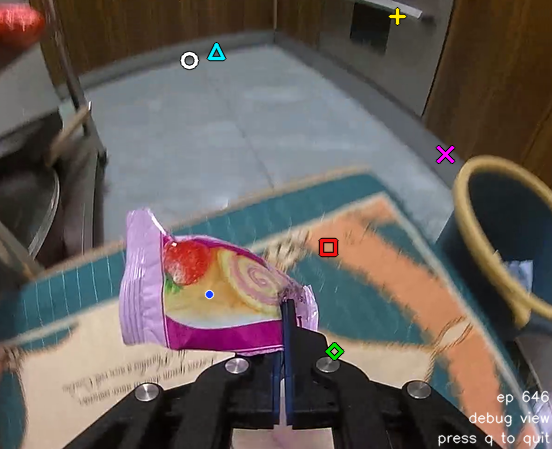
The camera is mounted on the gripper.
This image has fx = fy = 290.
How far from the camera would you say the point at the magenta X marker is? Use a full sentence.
By my estimate, the point at the magenta X marker is 25.1 inches from the camera.
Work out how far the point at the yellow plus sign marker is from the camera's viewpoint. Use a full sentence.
The point at the yellow plus sign marker has a depth from the camera of 23.0 inches.
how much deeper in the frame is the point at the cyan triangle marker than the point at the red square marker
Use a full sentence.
The distance from the camera to the point at the cyan triangle marker exceeds that to the point at the red square marker by 40.5 inches.
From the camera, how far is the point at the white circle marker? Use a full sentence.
Looking through the camera, the point at the white circle marker is about 49.2 inches away.
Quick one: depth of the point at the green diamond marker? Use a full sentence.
The scene depth at the point at the green diamond marker is 8.2 inches.
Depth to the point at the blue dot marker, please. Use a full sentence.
The z-distance from the camera to the point at the blue dot marker is 3.5 inches.
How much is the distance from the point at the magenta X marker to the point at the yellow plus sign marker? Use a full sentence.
From the point at the magenta X marker to the point at the yellow plus sign marker it is 16.1 inches.
